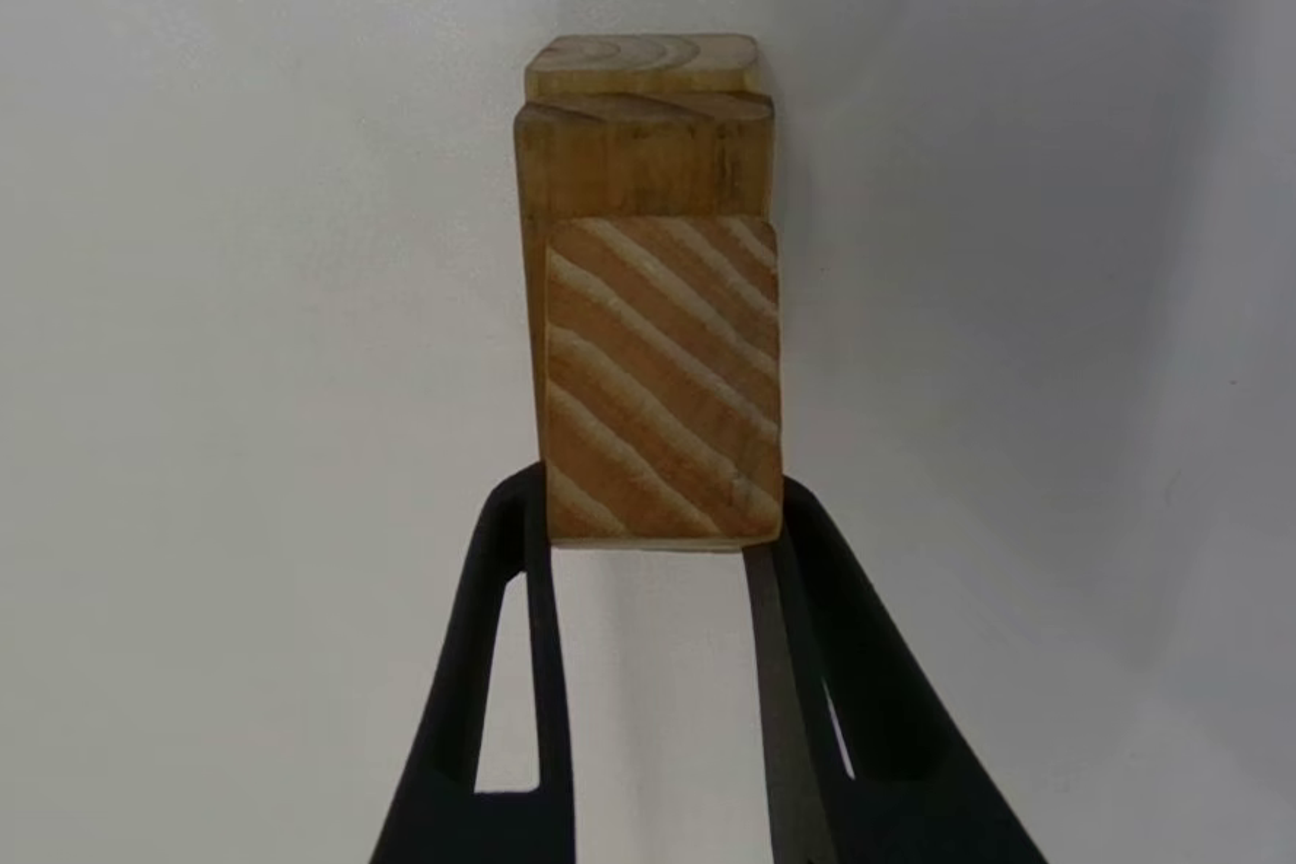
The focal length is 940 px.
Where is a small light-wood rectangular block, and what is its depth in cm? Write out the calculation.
Location: (662, 322)
Edge pixels: (658, 218), (663, 546)
Span in the image = sqrt((663 - 658)^2 + (546 - 218)^2) = 328 px
Physical span ≈ 3.3 cm
Depth = focal length * physical span / span in the image = 940 * 3.3 / 328 = 9.5 cm
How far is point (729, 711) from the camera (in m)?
0.212
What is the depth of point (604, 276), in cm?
9.5
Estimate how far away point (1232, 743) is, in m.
0.196
